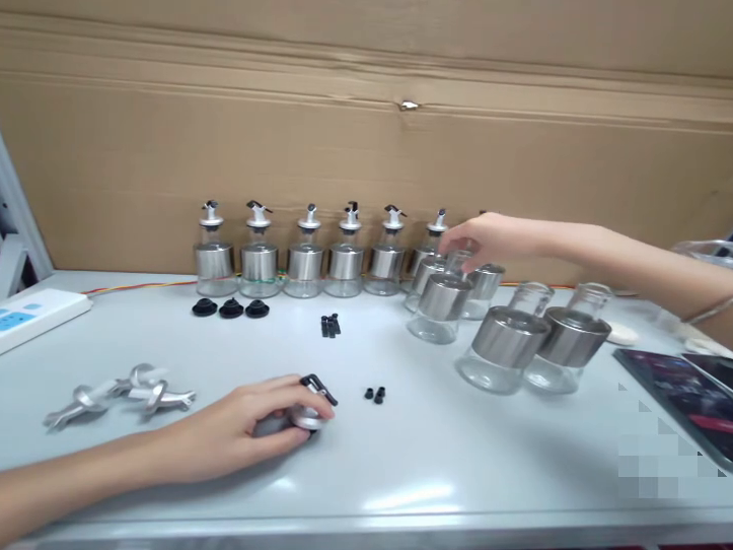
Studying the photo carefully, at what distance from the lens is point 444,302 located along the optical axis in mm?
406

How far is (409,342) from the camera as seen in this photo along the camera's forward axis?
0.42 metres

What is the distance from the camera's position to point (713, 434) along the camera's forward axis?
34.8 cm

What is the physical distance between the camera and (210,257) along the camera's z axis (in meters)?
0.44

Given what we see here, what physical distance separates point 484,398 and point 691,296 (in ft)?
0.69

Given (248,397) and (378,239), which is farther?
(378,239)

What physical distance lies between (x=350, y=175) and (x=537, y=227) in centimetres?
28.3

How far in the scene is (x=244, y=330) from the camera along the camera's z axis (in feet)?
1.32

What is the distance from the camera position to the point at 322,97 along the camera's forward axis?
38.5 centimetres

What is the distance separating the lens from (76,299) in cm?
37.4

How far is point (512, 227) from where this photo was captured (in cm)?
29.9

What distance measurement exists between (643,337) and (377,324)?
14.30 inches

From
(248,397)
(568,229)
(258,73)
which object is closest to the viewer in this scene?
(248,397)

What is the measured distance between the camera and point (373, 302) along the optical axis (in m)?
0.51

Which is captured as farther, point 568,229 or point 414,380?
point 414,380

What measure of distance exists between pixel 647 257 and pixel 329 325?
12.72 inches

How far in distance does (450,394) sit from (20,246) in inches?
25.27

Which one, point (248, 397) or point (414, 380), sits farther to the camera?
point (414, 380)

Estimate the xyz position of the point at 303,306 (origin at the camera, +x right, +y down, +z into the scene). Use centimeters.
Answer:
(-9.5, 6.0, 47.4)

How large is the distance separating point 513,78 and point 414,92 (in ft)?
0.42

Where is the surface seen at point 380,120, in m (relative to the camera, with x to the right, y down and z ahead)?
(0.019, -0.279, 0.413)

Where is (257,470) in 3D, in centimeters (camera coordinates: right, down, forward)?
(-7.9, 18.0, 24.0)

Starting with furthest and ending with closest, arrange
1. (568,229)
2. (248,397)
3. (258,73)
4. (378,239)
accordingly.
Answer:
(378,239) → (258,73) → (568,229) → (248,397)
